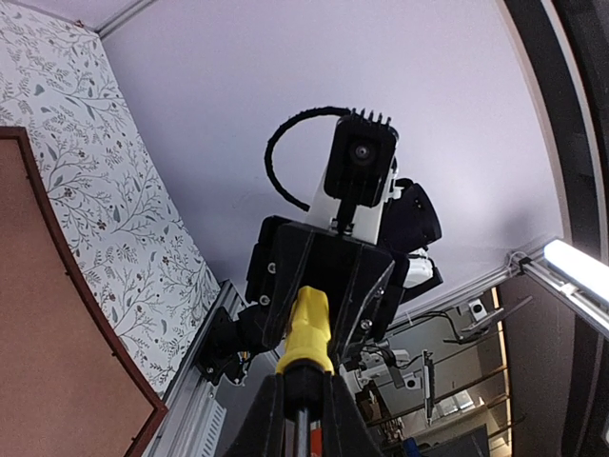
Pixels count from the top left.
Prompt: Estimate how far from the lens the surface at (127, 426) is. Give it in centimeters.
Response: About 30.3 centimeters from the camera.

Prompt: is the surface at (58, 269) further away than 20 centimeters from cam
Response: yes

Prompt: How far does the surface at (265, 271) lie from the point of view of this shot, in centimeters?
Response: It's about 21.4 centimeters away.

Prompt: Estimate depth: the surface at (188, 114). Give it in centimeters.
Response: Around 69.0 centimeters.

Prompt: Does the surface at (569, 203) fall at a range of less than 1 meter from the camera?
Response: no

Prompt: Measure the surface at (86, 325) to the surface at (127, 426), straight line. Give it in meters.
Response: Approximately 0.134 meters.

